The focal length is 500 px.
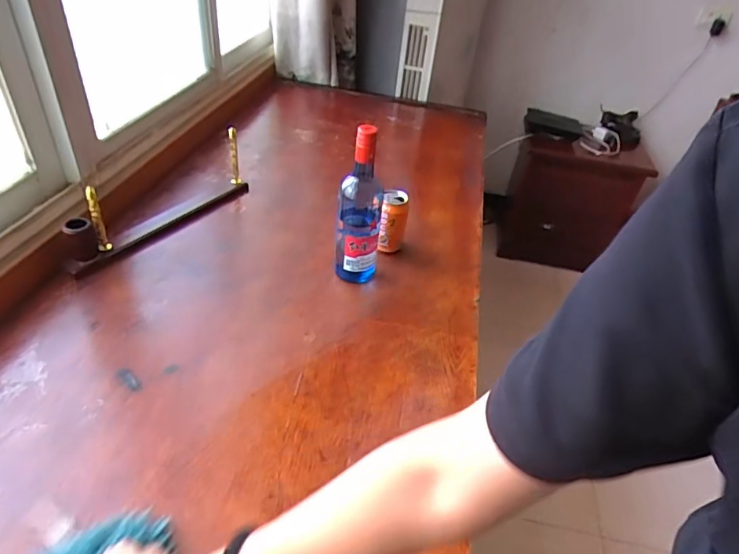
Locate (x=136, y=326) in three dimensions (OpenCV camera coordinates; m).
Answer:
(-0.376, 0.080, 0.803)

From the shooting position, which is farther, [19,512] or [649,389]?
[19,512]

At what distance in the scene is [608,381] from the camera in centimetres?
22.0

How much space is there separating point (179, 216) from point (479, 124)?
0.977 meters

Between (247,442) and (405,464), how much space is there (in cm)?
36.2

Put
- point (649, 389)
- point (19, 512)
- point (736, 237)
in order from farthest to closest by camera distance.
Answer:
point (19, 512)
point (649, 389)
point (736, 237)

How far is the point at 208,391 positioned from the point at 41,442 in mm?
203

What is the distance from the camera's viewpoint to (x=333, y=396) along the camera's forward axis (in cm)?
72.3

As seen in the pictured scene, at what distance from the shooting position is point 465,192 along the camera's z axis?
3.991 ft

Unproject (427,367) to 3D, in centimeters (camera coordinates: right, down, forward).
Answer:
(9.1, 14.1, 77.7)

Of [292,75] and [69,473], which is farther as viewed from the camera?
[292,75]

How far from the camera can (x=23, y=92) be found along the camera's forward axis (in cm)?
80.0

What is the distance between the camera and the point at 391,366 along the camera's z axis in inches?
30.10

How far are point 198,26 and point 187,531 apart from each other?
109.0 cm

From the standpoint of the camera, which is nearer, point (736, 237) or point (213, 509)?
point (736, 237)

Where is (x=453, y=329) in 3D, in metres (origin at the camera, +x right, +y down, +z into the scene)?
(0.144, 0.091, 0.854)

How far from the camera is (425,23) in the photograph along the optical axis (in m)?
1.773

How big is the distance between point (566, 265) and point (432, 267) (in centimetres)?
157.6

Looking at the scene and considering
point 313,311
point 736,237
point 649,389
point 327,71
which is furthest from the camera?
point 327,71

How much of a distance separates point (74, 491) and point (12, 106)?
619 millimetres

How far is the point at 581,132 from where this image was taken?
219.5 centimetres

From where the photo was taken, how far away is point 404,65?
1.717 meters

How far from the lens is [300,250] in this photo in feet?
3.260
